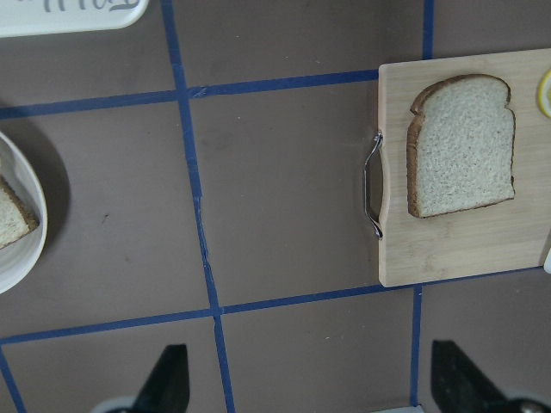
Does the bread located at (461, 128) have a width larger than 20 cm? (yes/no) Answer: no
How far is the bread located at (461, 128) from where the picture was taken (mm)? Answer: That's 384 mm.
